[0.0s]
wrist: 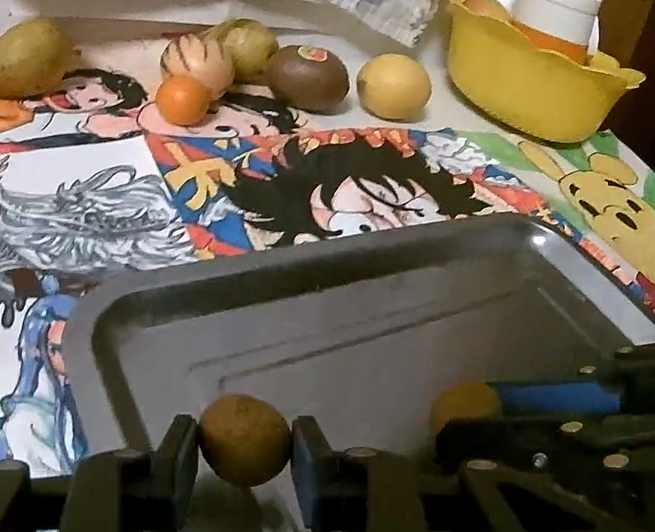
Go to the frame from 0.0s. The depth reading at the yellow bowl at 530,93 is 461 millimeters.
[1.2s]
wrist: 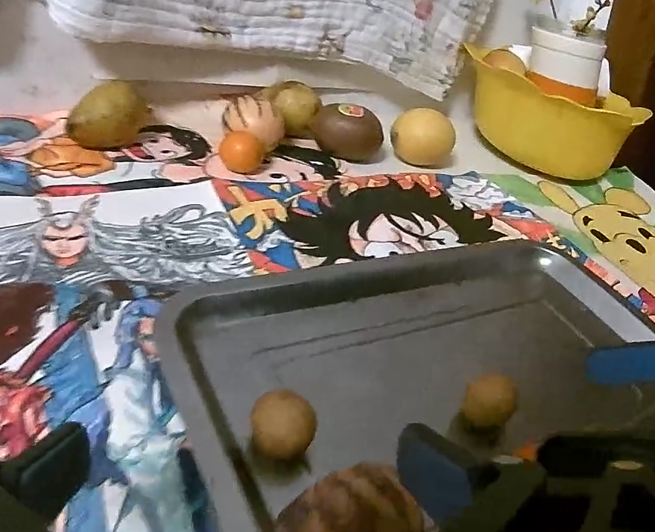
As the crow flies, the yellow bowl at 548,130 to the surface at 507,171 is 67 millimeters.
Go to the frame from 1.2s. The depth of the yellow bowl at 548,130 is 513 millimeters.
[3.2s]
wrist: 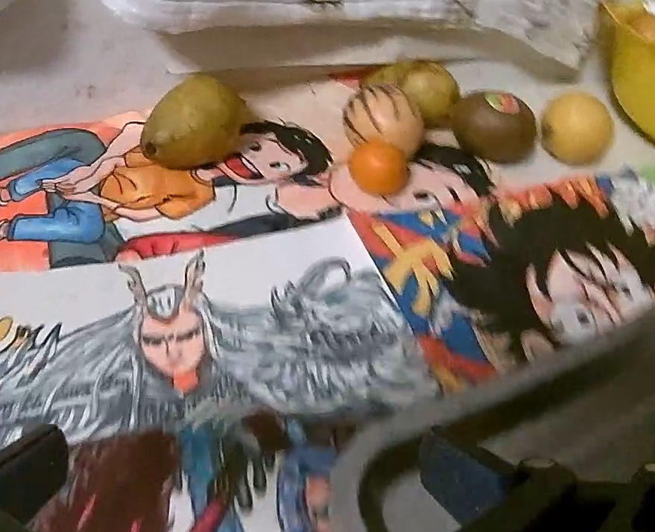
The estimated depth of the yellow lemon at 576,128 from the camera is 374 millimeters.
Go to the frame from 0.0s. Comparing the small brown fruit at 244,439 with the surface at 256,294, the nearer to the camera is the small brown fruit at 244,439.
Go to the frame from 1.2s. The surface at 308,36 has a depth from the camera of 500 millimeters.
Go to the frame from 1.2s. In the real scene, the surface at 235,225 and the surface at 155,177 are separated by 95 millimeters, point to point.
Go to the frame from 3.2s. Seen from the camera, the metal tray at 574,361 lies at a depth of 243 millimeters.
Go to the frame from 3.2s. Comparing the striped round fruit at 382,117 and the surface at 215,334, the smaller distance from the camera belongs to the surface at 215,334.
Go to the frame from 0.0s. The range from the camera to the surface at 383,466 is 99 millimeters.
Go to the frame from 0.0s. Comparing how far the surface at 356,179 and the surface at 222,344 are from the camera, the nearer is the surface at 222,344.
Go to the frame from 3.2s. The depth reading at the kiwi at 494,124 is 359 millimeters.
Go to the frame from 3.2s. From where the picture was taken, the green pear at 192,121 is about 320 millimeters away.
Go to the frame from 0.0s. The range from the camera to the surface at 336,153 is 367 millimeters.
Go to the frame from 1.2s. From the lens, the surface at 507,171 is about 559 millimeters away.
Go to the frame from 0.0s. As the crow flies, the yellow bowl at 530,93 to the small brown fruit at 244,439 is 434 millimeters.
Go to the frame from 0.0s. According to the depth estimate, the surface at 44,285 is 210 millimeters from the camera.
